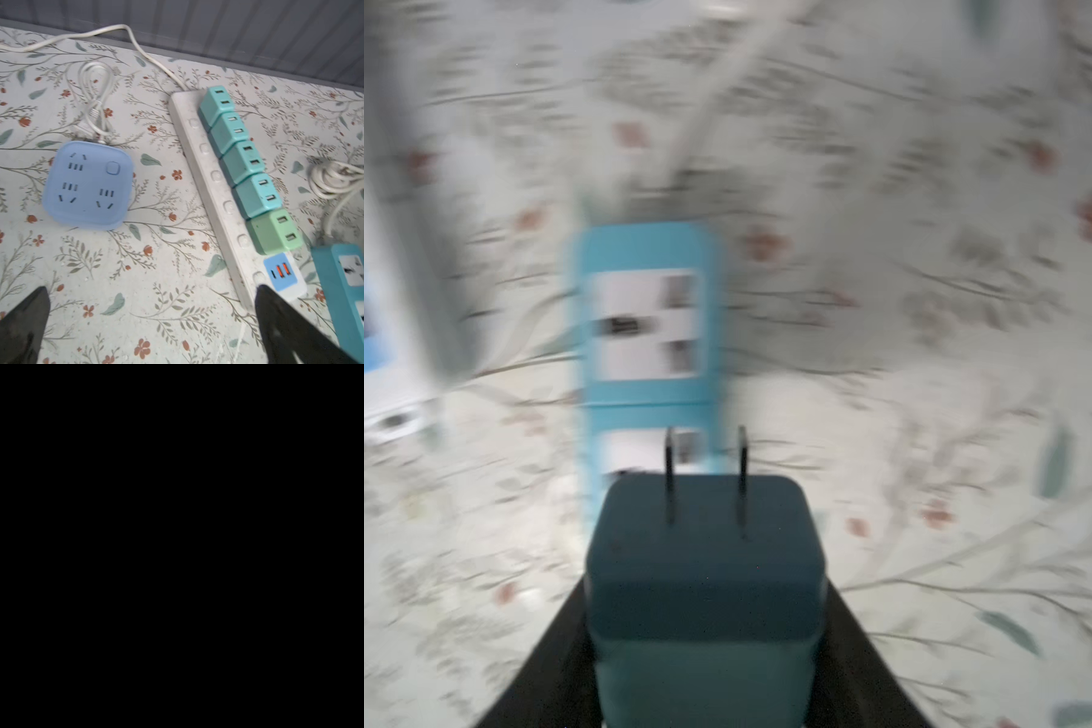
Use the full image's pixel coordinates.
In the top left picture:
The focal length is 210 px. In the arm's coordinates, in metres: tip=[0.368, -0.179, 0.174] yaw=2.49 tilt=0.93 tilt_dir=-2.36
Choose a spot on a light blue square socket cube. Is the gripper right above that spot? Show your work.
Light blue square socket cube: at (87, 184)
Going straight down, the gripper lands at: (124, 293)
Offset right in the picture ≈ -0.050 m
Offset up in the picture ≈ 0.107 m
Picture right, in the arm's axes = (cos(yaw), sin(yaw)) = (cos(2.49), sin(2.49)) = (-0.795, 0.606)
Picture up, in the arm's axes = (-sin(yaw), cos(yaw)) = (-0.606, -0.795)
Move = offset right × picture right + offset up × picture up = -0.050 × (-0.795, 0.606) + 0.107 × (-0.606, -0.795) = (-0.025, -0.115) m
Goal = tip + move = (0.368, -0.179) + (-0.025, -0.115) = (0.343, -0.294) m
Distance to move = √((-0.025)² + (-0.115)²) = 0.118 m
Lined up (within 0.02 m)? 0.118 ≥ 0.02, so no
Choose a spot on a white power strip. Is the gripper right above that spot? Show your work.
White power strip: at (217, 192)
Going straight down, the gripper lands at: (124, 293)
Offset right in the picture ≈ 0.114 m
Offset up in the picture ≈ 0.111 m
Picture right, in the arm's axes = (cos(yaw), sin(yaw)) = (cos(2.49), sin(2.49)) = (-0.795, 0.606)
Picture up, in the arm's axes = (-sin(yaw), cos(yaw)) = (-0.606, -0.795)
Move = offset right × picture right + offset up × picture up = 0.114 × (-0.795, 0.606) + 0.111 × (-0.606, -0.795) = (-0.158, -0.019) m
Goal = tip + move = (0.368, -0.179) + (-0.158, -0.019) = (0.210, -0.198) m
Distance to move = √((-0.158)² + (-0.019)²) = 0.159 m
Lined up (within 0.02 m)? 0.159 ≥ 0.02, so no
